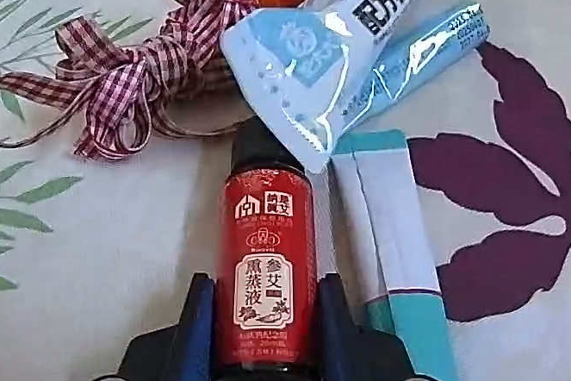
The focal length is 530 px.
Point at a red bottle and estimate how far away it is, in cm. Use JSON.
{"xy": [263, 348], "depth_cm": 10.1}
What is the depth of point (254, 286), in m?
0.109
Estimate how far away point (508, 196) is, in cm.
14.6
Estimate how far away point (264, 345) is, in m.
0.101
